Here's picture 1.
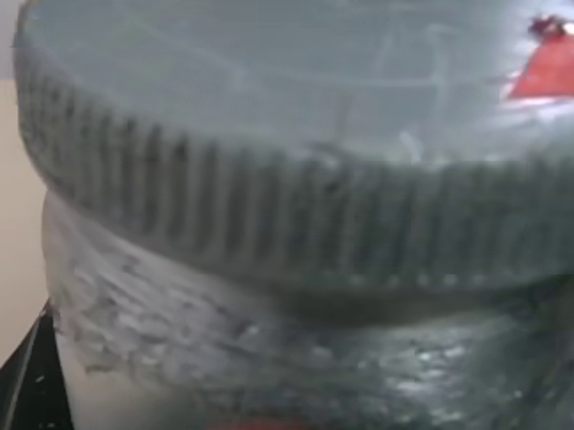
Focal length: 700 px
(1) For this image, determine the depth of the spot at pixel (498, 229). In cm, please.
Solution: around 5.3 cm
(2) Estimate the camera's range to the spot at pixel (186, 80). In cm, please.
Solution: around 5.5 cm
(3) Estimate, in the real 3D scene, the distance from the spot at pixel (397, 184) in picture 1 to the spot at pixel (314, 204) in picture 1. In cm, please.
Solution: around 0.6 cm
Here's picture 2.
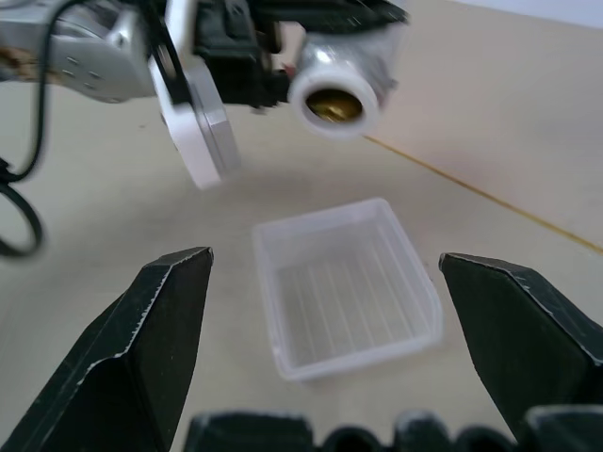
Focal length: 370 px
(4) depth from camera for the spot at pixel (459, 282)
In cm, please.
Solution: around 9.3 cm
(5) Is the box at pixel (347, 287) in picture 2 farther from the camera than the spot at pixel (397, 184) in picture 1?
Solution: yes
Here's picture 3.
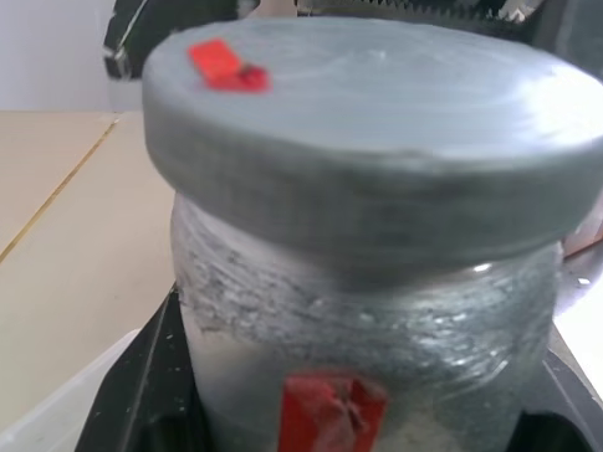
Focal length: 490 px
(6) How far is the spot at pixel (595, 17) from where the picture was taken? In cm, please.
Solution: around 7.2 cm
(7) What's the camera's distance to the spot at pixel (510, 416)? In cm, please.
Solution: around 6.1 cm
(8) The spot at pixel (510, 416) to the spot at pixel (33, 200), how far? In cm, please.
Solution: around 45.4 cm
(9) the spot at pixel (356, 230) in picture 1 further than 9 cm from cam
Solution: no
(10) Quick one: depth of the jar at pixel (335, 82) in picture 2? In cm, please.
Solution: around 16.9 cm
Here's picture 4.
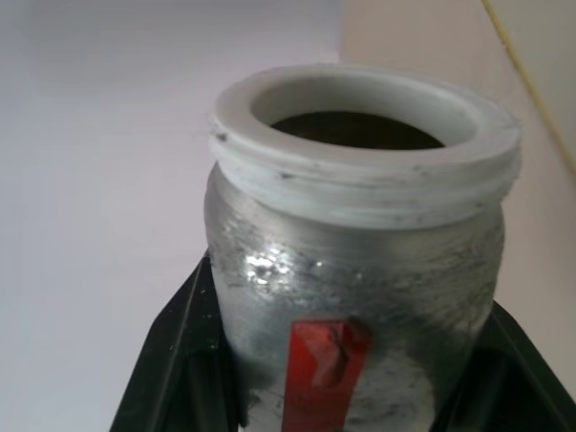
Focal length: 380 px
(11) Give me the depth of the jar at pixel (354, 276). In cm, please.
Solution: around 5.2 cm
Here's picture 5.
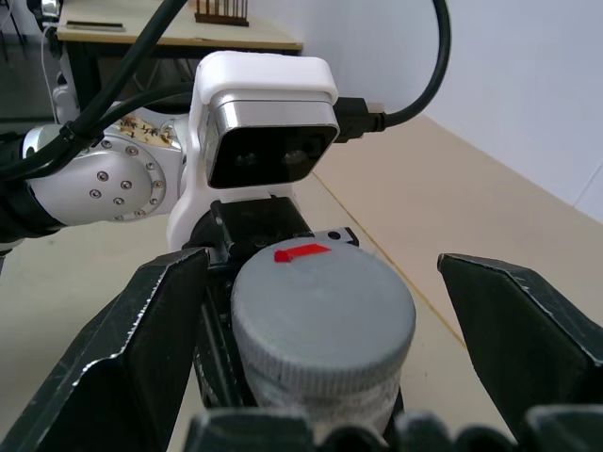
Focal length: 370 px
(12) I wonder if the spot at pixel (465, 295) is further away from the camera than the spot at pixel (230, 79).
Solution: no
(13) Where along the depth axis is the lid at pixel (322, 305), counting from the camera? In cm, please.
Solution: around 9.1 cm
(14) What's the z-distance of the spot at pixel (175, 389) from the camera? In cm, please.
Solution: around 7.3 cm
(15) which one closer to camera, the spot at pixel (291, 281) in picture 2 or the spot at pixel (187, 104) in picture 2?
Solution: the spot at pixel (187, 104) in picture 2
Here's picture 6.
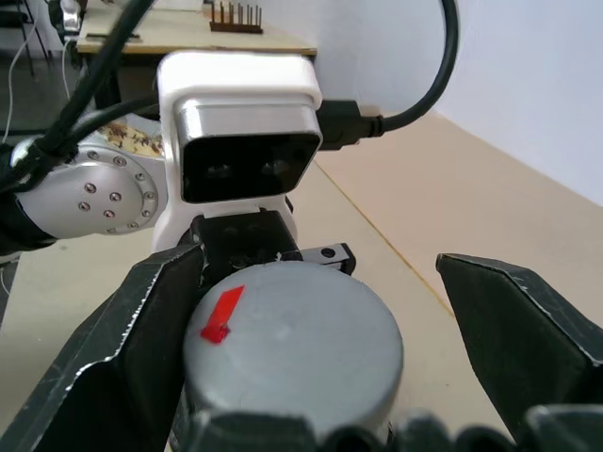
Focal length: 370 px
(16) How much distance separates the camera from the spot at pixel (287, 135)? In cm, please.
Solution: around 11.2 cm
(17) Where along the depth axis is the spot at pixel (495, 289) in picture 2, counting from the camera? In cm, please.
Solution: around 7.8 cm
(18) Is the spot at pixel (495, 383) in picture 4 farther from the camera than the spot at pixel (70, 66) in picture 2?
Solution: no
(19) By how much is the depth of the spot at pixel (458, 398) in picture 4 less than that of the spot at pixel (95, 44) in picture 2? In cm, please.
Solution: 13.6 cm
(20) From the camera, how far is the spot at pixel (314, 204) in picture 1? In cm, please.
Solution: around 5.1 cm
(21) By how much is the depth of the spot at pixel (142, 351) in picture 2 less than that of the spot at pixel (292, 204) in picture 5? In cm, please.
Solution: 10.2 cm
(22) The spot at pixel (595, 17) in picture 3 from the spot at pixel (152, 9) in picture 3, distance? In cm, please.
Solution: around 6.7 cm
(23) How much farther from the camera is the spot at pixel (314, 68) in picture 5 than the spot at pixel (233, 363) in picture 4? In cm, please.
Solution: 5.9 cm
